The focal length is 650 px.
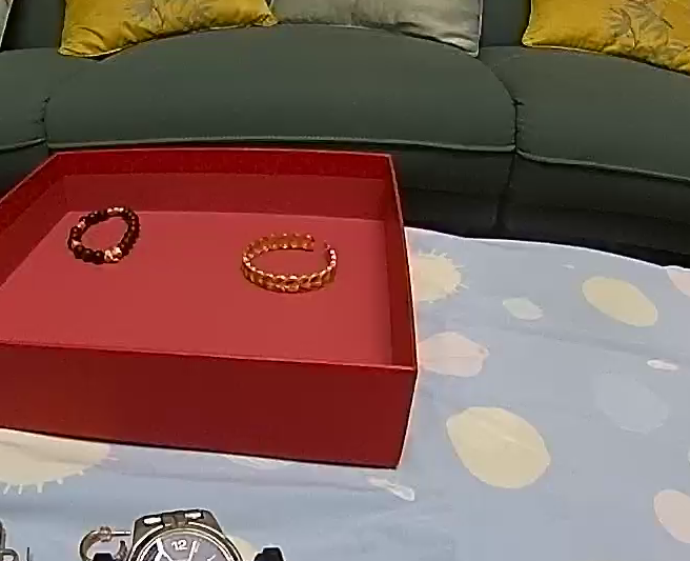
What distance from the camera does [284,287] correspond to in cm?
36.4

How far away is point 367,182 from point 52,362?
26.5cm

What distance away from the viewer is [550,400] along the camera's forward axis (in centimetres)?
29.6

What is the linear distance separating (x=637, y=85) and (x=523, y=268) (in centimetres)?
77.9

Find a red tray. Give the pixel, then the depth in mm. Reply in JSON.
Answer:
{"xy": [140, 392], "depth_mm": 235}

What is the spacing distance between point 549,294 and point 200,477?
0.790 feet

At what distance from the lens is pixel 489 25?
4.118 feet

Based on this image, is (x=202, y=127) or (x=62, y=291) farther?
(x=202, y=127)

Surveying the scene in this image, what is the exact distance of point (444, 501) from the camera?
23.7 centimetres

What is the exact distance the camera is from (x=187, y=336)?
1.063ft

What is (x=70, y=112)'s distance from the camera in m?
0.911

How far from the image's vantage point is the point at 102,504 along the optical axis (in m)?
0.220

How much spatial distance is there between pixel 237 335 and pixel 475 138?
2.227ft

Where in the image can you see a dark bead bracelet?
(103, 235)

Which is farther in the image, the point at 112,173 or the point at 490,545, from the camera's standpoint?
the point at 112,173

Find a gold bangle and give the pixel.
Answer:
(288, 266)

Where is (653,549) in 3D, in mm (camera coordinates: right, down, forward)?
(129, 97, 222)

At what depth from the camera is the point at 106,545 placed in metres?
0.206

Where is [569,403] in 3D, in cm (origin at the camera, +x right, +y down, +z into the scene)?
(11.0, 5.4, 29.5)

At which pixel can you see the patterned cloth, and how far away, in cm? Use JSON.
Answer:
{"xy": [655, 560], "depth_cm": 21.7}

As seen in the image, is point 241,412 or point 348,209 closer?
point 241,412
